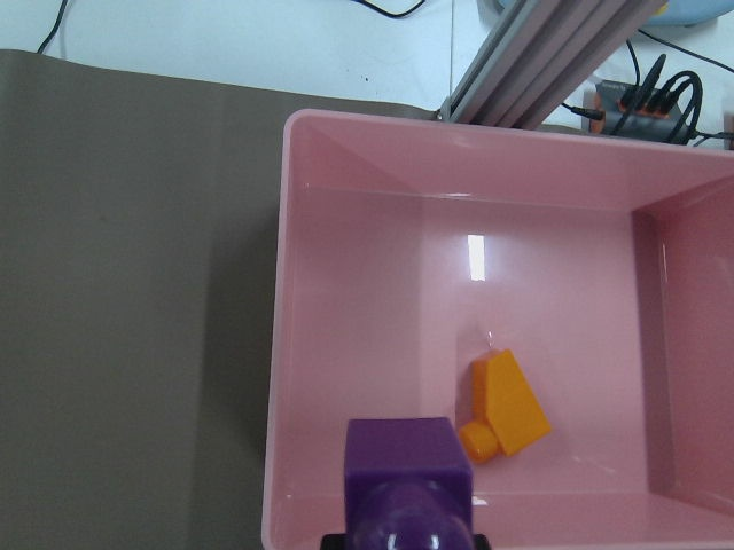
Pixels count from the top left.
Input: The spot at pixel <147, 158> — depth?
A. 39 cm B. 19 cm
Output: A.
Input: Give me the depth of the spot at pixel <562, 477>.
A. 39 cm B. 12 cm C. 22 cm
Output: A.
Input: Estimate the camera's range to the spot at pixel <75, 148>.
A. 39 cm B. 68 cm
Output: A.
